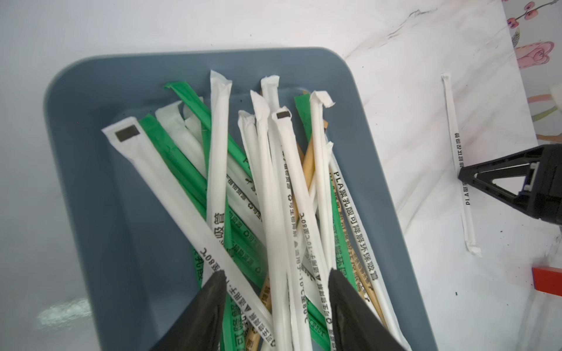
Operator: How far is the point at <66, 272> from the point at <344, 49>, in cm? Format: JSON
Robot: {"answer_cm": 28.4}
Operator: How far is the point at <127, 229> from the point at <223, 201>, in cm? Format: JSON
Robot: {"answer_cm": 6.2}
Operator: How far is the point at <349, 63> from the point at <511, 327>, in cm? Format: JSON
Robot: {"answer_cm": 38.4}
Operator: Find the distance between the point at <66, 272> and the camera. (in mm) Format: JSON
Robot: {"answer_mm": 110}
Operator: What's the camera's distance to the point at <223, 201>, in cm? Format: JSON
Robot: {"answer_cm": 11.9}
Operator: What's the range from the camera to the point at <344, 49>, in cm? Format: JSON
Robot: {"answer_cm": 21.7}
